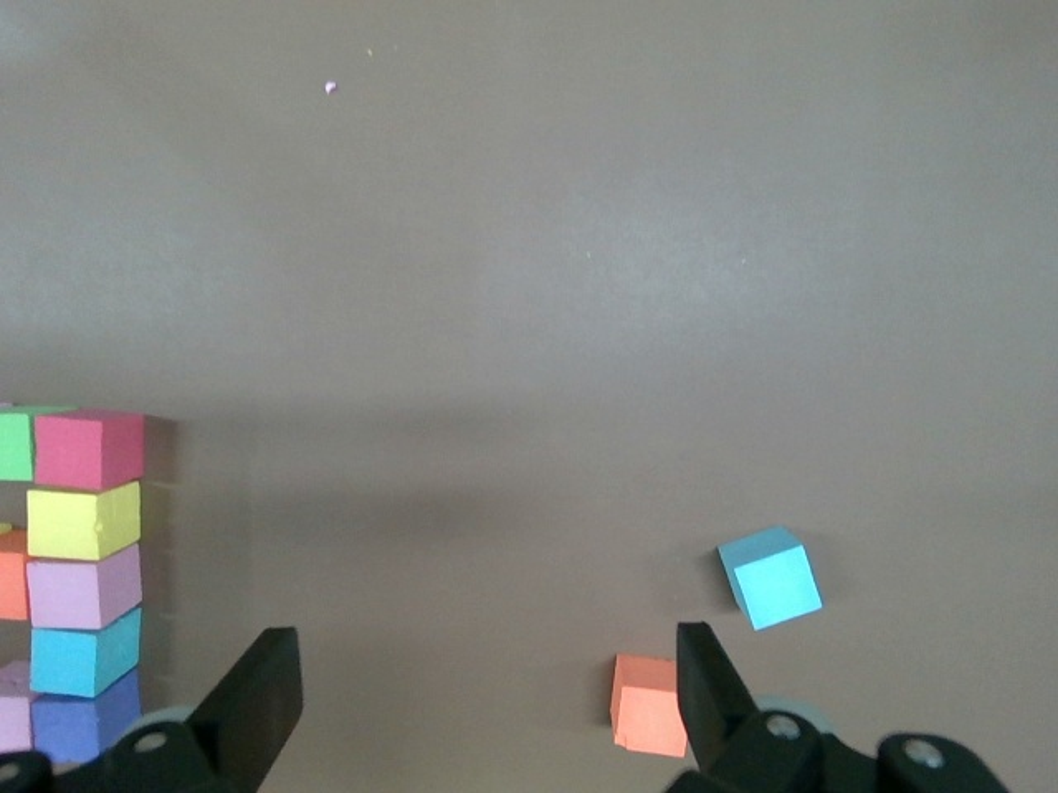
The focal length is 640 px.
The real-world width of the blue block located at [766, 562] is close to 6.8 centimeters.
As the crow flies, the blue foam cube located at [75, 727] to the red block located at [90, 450] is 25.4 centimeters.
Relative to the camera, the blue block located at [766, 562] sits at a depth of 54.2 centimeters.
